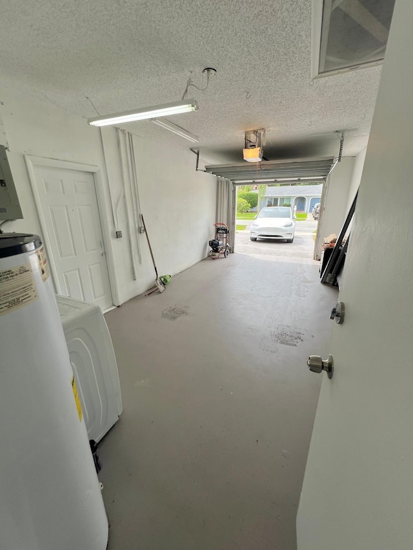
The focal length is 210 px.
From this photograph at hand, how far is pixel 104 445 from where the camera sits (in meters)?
1.45

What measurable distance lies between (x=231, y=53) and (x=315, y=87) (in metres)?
1.00

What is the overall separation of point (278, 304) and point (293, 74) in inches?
109

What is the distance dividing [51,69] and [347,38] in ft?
7.09

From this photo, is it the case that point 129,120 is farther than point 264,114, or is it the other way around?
point 264,114

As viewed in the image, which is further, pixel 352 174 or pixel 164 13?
pixel 352 174

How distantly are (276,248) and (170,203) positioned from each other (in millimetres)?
4546

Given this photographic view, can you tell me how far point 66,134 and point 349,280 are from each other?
3.16 metres

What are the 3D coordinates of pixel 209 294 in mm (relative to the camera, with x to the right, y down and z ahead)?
(52, 361, 3873)

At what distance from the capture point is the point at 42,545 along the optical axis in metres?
0.69

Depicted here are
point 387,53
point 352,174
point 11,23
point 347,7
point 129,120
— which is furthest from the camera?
point 352,174

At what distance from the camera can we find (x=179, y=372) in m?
2.07

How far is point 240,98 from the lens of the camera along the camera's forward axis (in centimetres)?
226

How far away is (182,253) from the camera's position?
523 cm

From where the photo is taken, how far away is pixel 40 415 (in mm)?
666

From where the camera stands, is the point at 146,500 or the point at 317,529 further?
the point at 146,500

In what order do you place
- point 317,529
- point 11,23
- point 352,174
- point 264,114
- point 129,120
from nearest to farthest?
1. point 317,529
2. point 11,23
3. point 129,120
4. point 264,114
5. point 352,174

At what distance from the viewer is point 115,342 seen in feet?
8.31

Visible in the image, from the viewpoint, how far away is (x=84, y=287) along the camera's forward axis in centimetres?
292

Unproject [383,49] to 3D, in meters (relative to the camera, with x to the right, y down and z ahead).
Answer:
(1.15, -1.46, 1.39)

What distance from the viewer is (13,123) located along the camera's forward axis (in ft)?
6.58

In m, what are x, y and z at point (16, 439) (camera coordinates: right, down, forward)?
(-0.54, 0.47, 0.61)

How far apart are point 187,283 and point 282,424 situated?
3190mm
